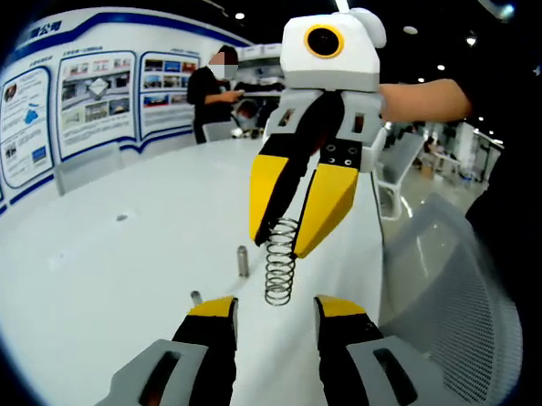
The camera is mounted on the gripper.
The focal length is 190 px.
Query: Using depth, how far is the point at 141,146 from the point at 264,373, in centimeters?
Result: approximately 244.1 cm
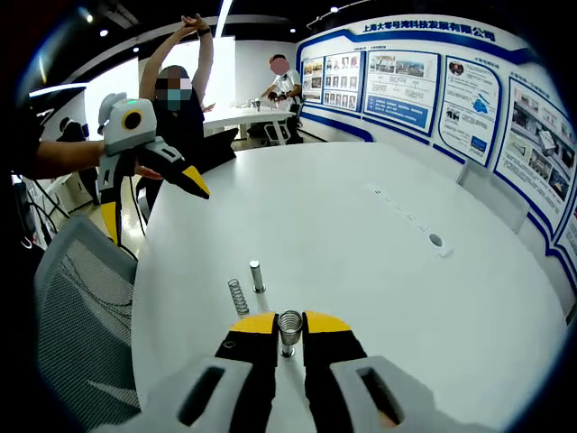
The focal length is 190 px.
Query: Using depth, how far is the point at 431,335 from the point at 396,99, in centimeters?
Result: approximately 260.3 cm
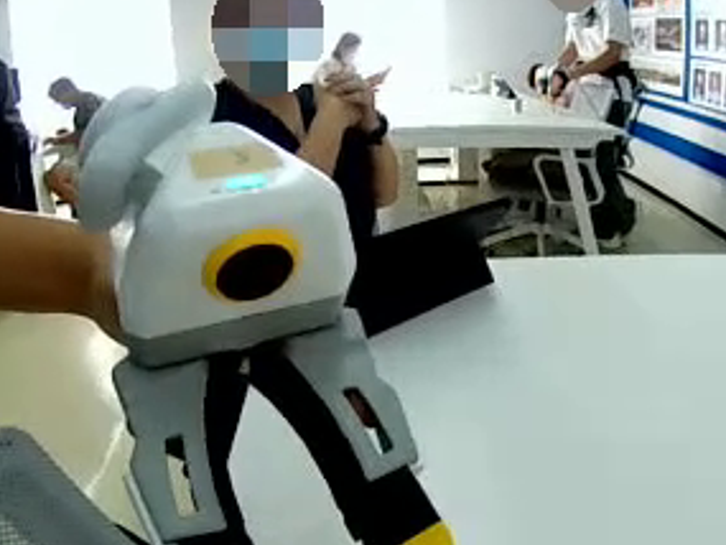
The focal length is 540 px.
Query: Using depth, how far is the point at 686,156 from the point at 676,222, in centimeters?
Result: approximately 49.8 cm
